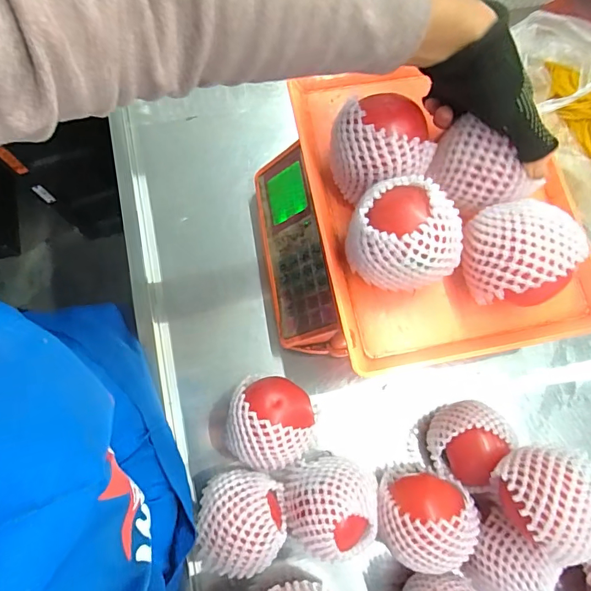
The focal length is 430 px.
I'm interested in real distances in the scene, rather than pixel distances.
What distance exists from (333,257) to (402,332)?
0.09 metres

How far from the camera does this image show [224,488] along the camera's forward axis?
38.8cm

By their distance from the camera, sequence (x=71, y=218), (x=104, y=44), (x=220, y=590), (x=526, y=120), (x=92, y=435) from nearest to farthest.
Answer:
(x=104, y=44), (x=92, y=435), (x=526, y=120), (x=220, y=590), (x=71, y=218)

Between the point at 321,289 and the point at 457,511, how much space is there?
22.7 centimetres

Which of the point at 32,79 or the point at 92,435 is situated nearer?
the point at 32,79

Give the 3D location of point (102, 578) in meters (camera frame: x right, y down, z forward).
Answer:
(-0.104, 0.152, 0.231)

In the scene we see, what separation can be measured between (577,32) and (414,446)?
18.95 inches

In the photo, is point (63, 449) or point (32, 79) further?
point (63, 449)

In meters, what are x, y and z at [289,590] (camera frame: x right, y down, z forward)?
(-0.006, 0.265, 0.385)

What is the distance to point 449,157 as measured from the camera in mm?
352

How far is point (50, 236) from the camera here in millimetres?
1376

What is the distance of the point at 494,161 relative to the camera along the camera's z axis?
33.3 centimetres

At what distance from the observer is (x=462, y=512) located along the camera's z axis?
1.193 ft

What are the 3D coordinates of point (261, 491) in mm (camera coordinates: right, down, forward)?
(-31, 175, 383)

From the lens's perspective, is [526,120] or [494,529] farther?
[494,529]

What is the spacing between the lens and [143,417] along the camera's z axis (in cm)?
36.0

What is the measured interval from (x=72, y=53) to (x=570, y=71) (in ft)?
1.93

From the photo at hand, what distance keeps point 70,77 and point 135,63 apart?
37mm

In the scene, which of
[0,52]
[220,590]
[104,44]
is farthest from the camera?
[220,590]

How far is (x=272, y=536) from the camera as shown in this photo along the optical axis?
1.176 ft

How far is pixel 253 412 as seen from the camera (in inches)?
15.20

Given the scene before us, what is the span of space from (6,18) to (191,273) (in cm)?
61.8

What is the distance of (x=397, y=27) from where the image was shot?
255mm
